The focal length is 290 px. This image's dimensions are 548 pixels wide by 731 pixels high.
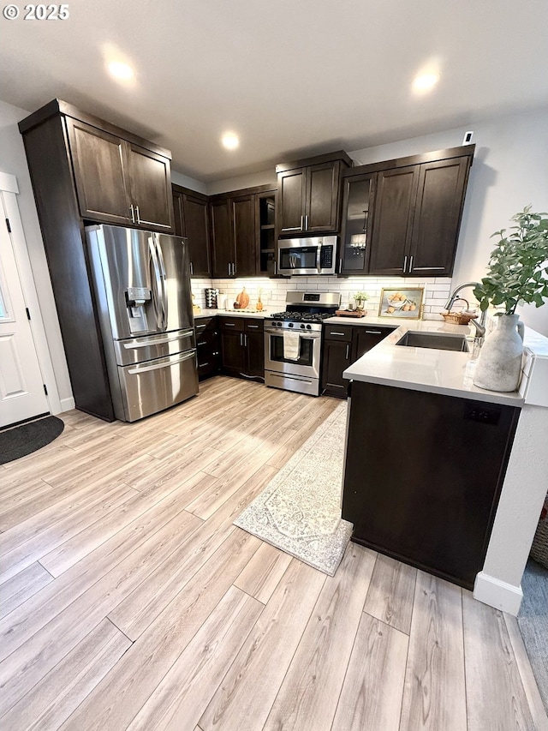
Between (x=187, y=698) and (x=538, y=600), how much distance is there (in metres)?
1.48

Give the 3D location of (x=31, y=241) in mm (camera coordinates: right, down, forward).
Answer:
(-2314, -1184, 2764)

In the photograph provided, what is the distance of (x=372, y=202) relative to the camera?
3.17m

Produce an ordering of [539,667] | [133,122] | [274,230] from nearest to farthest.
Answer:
[539,667]
[133,122]
[274,230]

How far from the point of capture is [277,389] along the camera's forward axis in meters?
3.88

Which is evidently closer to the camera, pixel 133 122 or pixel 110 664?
pixel 110 664

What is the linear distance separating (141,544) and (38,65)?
3.25 meters

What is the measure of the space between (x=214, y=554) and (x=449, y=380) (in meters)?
1.43

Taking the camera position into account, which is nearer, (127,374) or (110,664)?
(110,664)

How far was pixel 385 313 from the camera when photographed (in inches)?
138

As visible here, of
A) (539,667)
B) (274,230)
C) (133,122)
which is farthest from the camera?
(274,230)

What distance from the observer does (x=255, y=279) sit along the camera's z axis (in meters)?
4.45

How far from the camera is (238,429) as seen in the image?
9.16ft

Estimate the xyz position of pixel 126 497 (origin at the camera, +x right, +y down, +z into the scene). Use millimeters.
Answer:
(-975, 871, 1914)

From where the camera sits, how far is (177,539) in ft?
5.26

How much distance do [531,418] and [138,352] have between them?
2870mm

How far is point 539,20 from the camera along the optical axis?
5.56 ft

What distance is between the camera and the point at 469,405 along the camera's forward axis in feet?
3.83

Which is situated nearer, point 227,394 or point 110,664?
point 110,664

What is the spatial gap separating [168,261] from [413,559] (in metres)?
3.04

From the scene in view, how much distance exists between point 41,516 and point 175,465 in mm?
820

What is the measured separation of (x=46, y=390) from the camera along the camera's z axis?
303cm

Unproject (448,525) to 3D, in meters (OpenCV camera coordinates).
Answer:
(0.78, 0.72, 1.30)
